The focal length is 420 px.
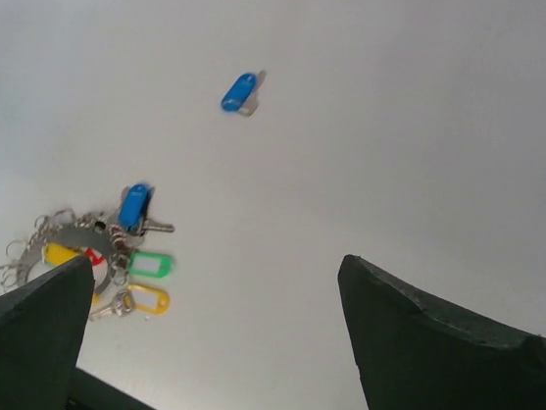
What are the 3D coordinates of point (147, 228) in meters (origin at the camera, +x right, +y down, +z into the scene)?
(-0.126, 0.023, 0.410)

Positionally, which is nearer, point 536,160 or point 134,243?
point 536,160

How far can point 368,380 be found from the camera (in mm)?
123

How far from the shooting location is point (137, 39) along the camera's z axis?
0.483m

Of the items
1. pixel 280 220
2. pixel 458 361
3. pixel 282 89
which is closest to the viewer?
pixel 458 361

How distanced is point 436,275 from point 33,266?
1.288ft

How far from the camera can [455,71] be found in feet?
1.322

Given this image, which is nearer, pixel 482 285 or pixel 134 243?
pixel 482 285

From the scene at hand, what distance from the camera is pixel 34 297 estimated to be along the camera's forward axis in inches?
3.71

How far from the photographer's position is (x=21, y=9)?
0.537 m

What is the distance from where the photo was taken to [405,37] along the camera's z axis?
1.382ft

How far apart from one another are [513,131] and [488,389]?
360mm

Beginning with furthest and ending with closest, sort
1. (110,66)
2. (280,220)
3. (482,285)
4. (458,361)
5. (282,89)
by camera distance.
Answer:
1. (110,66)
2. (282,89)
3. (280,220)
4. (482,285)
5. (458,361)

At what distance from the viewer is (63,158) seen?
0.455m

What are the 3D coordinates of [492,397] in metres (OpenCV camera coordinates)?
(0.035, 0.031, 0.071)

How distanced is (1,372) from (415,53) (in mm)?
423

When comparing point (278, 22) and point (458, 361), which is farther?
point (278, 22)

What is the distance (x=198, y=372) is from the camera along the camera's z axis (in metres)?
0.364

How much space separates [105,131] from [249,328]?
267 mm

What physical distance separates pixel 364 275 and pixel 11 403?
96 millimetres

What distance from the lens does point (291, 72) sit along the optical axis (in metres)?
0.433

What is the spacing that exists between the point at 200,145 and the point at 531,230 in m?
0.296

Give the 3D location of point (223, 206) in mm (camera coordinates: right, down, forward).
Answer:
(-48, 1, 405)
